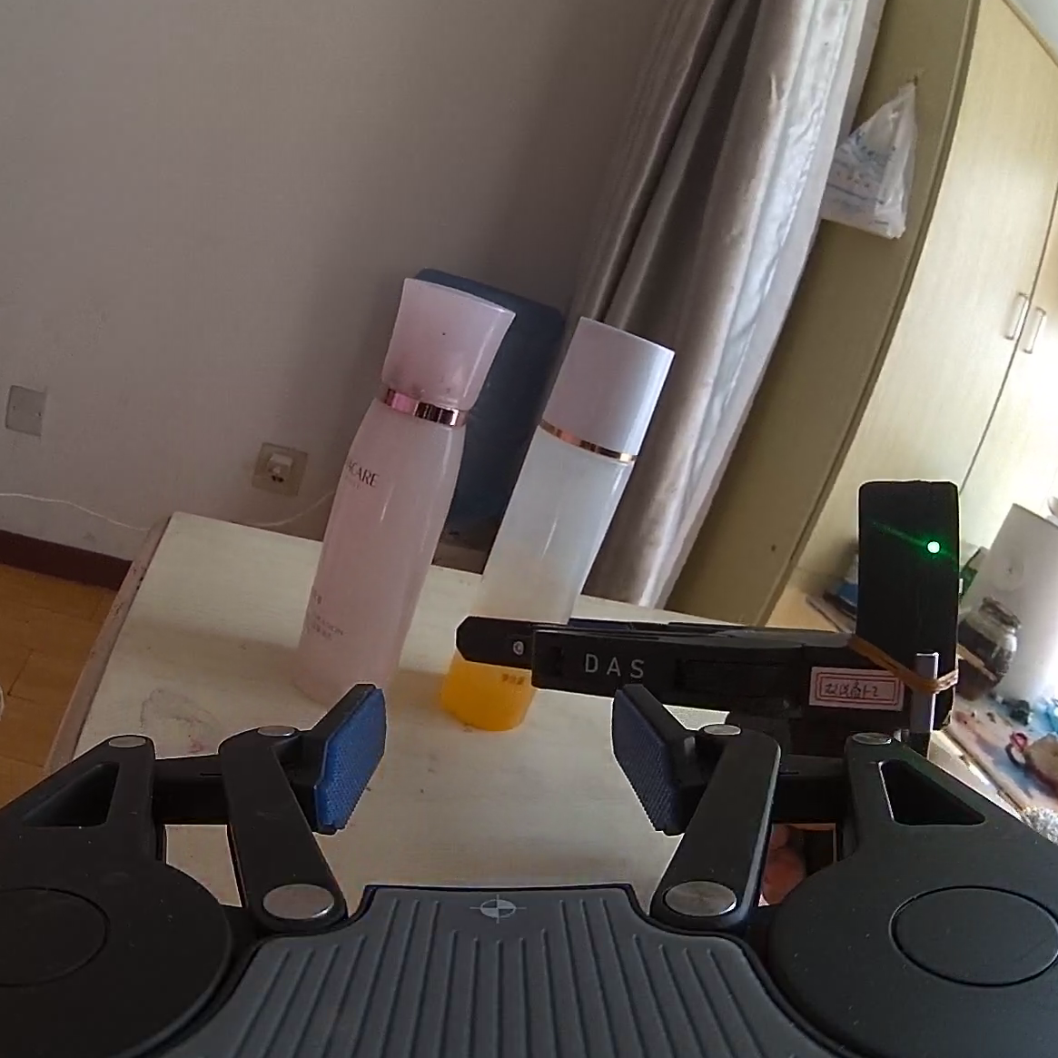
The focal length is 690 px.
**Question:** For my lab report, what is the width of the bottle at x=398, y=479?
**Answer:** 1.6 in

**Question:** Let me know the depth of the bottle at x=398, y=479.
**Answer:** 9.6 in

